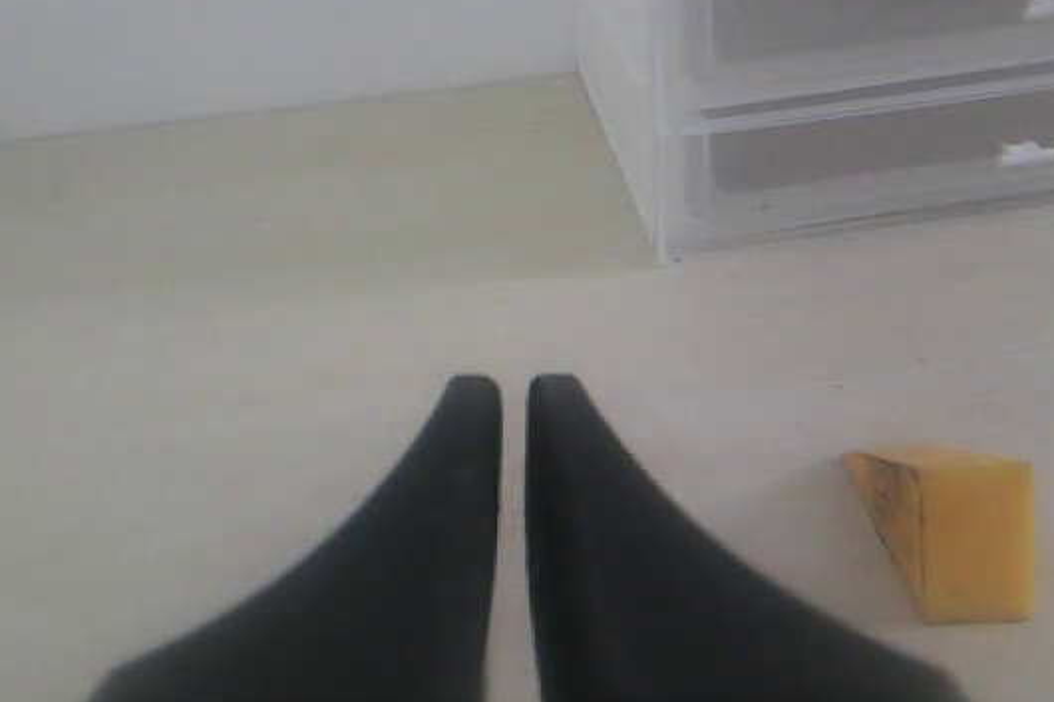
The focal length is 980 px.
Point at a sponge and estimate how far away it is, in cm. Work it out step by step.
Position in the image: (951, 529)
Endpoints: (878, 535), (1035, 535)
Span in pixels = 1035 - 878 = 157 px
Actual span ~ 4.9 cm
Distance from the camera = focal length * actual span / span in pixels = 980 * 4.9 / 157 = 30.6 cm
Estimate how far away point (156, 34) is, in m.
0.645
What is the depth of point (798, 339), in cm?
42.5
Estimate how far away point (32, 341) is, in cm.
47.7
